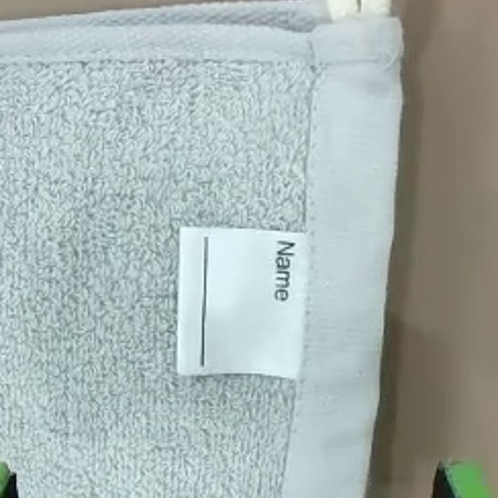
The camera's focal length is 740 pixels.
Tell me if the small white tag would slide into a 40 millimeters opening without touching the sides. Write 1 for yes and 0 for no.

1

